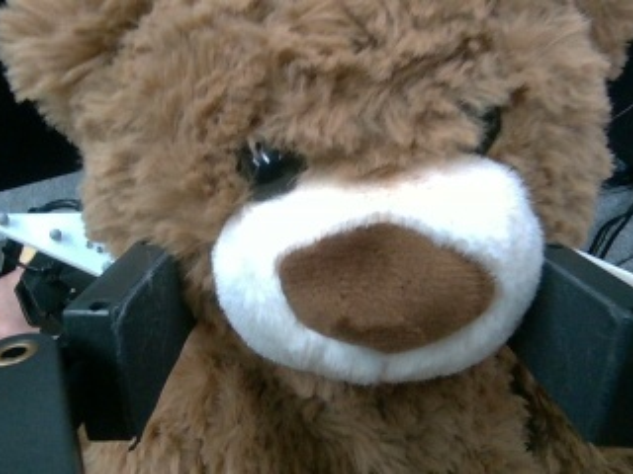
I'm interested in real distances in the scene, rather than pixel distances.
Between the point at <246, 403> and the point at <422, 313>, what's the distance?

approx. 2.1 in

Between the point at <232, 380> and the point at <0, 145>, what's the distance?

approx. 55.1 in

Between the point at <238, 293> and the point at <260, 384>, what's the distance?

approx. 1.4 in

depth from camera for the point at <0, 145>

approx. 45.9 in

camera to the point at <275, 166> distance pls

approx. 3.4 in

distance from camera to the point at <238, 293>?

approx. 3.3 in

